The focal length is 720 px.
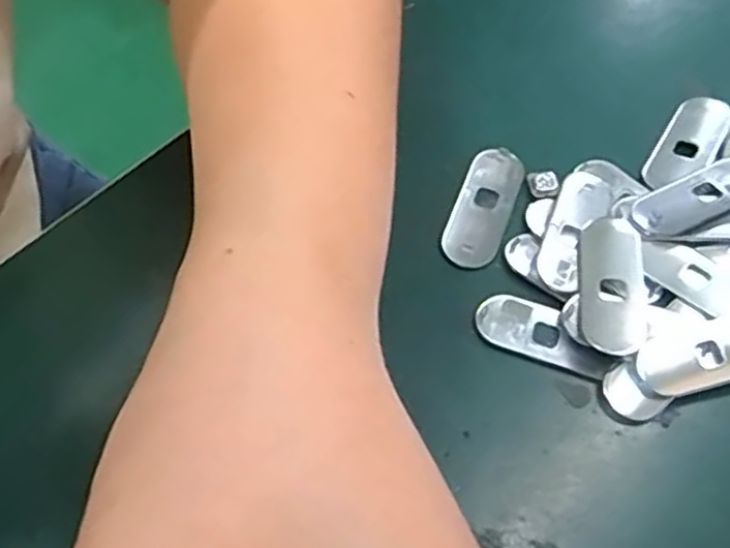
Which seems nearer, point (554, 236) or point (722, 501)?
point (722, 501)

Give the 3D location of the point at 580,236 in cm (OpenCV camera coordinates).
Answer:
(7.3, -1.3, 24.1)

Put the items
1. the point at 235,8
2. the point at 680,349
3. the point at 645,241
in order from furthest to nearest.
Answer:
the point at 645,241
the point at 680,349
the point at 235,8

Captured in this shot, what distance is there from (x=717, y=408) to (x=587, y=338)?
0.142 ft

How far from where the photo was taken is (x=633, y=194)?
24.8cm

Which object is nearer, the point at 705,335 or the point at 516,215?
the point at 705,335

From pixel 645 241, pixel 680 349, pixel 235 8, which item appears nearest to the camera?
pixel 235 8

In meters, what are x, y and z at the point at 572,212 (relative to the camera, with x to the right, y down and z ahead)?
(0.071, -0.021, 0.246)

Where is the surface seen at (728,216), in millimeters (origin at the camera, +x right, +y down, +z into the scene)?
(122, -19, 241)

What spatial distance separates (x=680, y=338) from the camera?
21.8 centimetres

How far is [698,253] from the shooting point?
0.775 ft

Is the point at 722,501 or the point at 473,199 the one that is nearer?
the point at 722,501

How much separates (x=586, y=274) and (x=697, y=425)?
56 millimetres

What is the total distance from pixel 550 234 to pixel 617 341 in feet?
0.147

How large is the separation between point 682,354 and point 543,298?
0.044 meters

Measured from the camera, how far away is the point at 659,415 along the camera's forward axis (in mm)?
215

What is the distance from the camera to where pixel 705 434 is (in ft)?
0.698

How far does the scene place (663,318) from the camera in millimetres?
222

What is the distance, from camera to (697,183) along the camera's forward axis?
0.249m

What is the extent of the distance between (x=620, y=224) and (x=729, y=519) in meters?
0.096

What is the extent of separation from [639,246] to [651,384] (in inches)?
1.90

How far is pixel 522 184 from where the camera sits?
0.253 meters

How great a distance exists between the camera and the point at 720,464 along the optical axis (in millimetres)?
208
